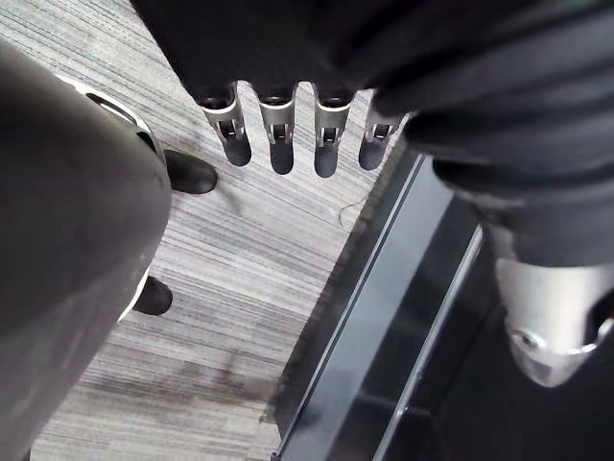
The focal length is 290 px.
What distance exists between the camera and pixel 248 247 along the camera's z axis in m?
0.57

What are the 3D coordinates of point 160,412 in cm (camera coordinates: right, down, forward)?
(-31.2, 35.0, 58.7)

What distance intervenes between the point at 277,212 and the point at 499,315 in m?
0.50

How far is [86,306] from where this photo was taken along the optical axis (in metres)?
0.12

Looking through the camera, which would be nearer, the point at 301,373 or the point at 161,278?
the point at 161,278

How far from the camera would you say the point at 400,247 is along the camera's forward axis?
51.6 centimetres

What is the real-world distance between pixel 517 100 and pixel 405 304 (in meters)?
0.53

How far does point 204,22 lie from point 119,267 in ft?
0.40

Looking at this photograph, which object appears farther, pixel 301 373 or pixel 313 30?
pixel 301 373

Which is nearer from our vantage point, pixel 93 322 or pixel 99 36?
pixel 93 322

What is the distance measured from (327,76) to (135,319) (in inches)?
23.87

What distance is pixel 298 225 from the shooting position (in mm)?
591

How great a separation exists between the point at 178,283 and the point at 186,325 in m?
0.09

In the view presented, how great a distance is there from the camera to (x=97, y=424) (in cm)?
55.7

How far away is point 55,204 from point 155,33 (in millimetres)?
66

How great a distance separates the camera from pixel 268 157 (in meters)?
0.55

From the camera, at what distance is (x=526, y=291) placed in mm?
86

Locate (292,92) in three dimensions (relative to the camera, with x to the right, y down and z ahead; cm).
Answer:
(-0.9, -5.5, 11.1)

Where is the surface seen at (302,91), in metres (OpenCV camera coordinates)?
(-0.024, -0.276, 0.549)

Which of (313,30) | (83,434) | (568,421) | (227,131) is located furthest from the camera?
(83,434)

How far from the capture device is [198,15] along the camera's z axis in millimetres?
62

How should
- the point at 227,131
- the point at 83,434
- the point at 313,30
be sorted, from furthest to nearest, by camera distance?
the point at 83,434 > the point at 227,131 > the point at 313,30

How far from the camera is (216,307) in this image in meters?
0.58
